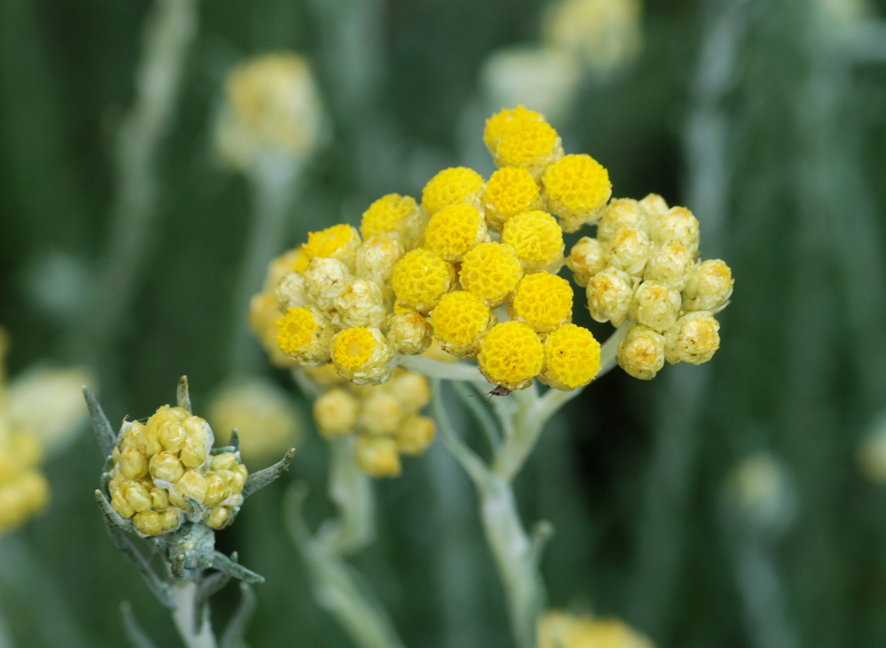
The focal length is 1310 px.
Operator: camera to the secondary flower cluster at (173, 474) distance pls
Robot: 7.8 centimeters
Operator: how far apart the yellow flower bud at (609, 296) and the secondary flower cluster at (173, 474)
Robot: 2.9 centimeters
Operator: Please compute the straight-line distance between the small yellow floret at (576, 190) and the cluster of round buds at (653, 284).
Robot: 0.8 centimeters
